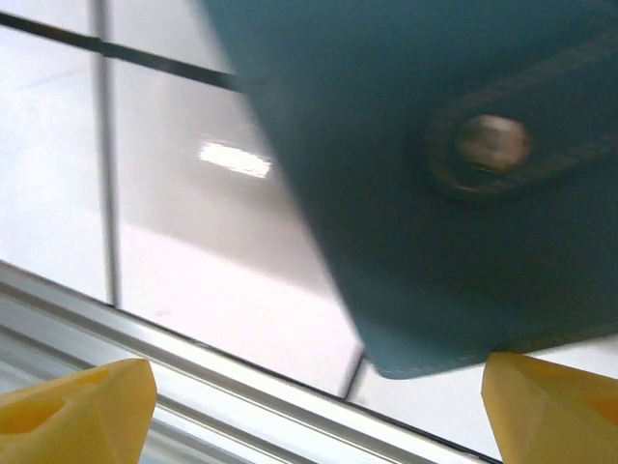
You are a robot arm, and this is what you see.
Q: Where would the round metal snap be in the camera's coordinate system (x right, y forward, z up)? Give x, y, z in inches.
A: (1.6, 3.4, 0.8)
